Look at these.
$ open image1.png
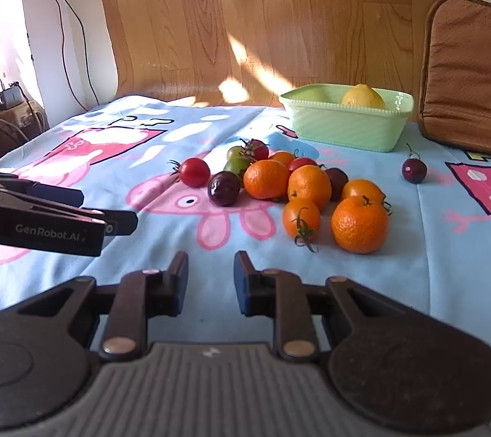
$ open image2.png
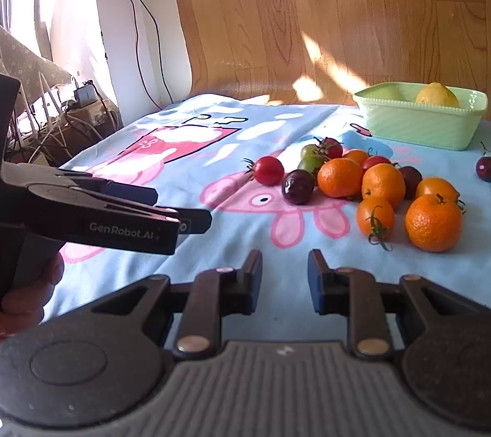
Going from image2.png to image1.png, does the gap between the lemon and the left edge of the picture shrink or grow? shrink
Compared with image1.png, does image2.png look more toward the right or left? left
